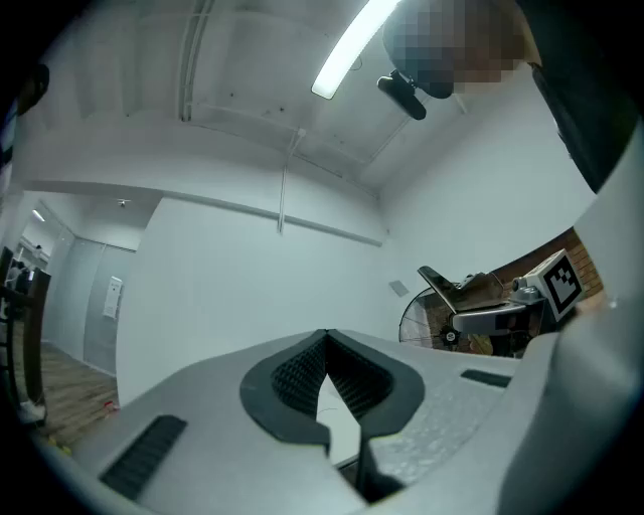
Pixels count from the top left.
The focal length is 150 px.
Would you say the spot at (296, 171) or the spot at (448, 261) is farther from the camera? Answer: the spot at (296, 171)
How much greater is the camera distance to the spot at (360, 123) than to the spot at (248, 184) (m)? Answer: 0.29 m
Checking: how far is the spot at (248, 184) from the spot at (264, 125) (m)? Answer: 1.07 m
Which one's nearer, the spot at (386, 232) or the spot at (225, 273)? Answer: the spot at (225, 273)
What is the depth value of the spot at (264, 125) (m)? Answer: 1.53 m
Not the pixel distance, the real one: how far is the spot at (225, 273) from the spot at (386, 232) (m)? Answer: 1.92 m
